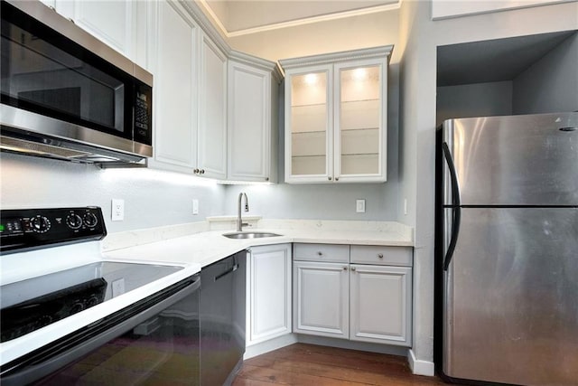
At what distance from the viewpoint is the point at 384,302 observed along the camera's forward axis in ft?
6.48

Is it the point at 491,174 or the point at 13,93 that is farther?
the point at 491,174

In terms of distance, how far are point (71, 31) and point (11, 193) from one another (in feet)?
2.23

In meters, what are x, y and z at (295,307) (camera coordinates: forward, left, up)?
(2.14, -0.05, -0.89)

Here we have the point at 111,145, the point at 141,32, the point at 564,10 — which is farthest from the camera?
the point at 564,10

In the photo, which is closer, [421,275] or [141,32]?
[141,32]

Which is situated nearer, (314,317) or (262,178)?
(314,317)

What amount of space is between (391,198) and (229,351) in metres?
1.79

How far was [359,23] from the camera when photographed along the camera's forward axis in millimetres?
2635

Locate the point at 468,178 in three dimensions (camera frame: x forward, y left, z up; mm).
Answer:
(1676, -1091, 88)

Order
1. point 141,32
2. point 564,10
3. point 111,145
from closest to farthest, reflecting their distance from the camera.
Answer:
point 111,145 < point 141,32 < point 564,10

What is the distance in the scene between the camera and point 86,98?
1.00m

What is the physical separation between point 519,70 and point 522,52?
308 mm

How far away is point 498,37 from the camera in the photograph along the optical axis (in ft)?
5.77

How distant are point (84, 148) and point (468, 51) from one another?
2350 mm

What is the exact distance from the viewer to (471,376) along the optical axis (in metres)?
1.70

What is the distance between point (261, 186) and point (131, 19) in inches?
68.0

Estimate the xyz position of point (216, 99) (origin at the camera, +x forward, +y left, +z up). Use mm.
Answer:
(2180, 576, 737)

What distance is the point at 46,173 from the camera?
3.96ft

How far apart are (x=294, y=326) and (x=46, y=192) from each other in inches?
70.3

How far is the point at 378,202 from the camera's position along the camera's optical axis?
255 centimetres

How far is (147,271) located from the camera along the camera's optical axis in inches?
43.8

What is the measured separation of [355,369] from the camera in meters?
1.90
